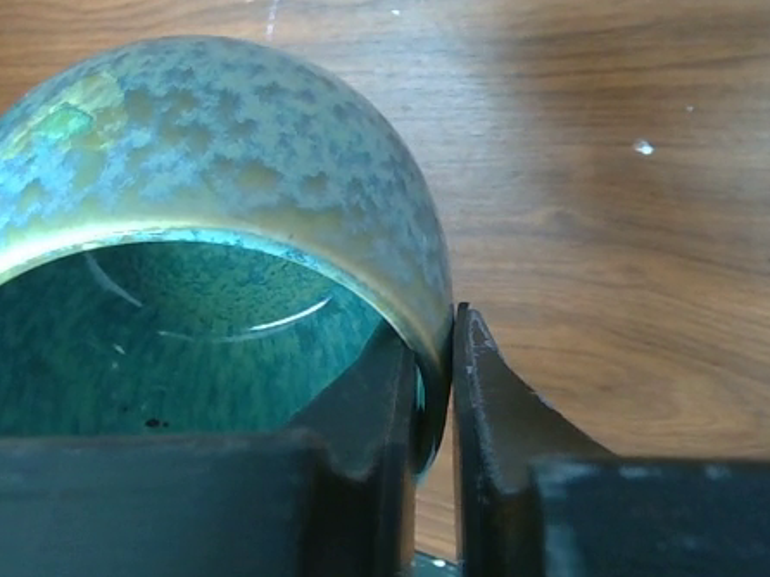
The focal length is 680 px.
[request] How far is the mug at pixel x=183, y=232 from the end effector fingertips, in centimeters? Digits only.
[reply] 6.6
